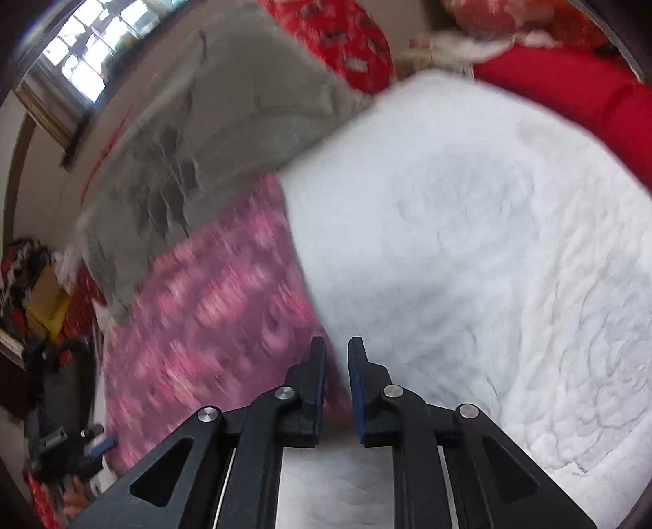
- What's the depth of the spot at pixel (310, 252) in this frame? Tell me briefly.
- 17.6 centimeters from the camera.
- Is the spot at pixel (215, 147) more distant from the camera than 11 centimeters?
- Yes
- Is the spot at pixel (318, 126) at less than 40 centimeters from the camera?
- Yes
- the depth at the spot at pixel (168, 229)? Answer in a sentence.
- It's about 30.8 centimeters away.
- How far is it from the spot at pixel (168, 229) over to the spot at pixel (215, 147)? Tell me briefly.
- approx 14.0 centimeters
